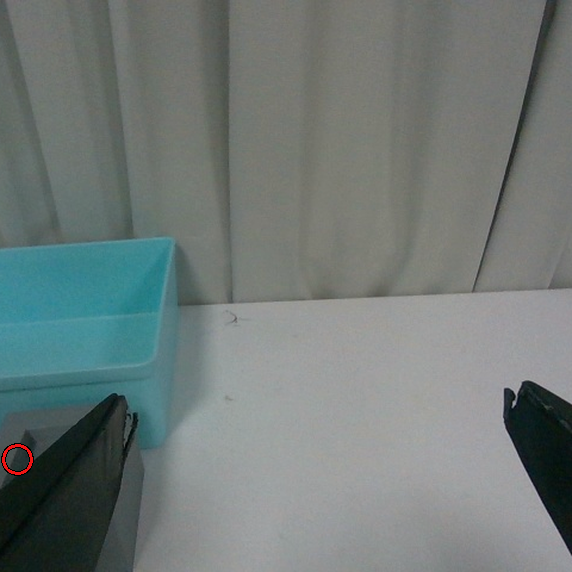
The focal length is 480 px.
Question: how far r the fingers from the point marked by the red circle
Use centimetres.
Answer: 29.3 centimeters

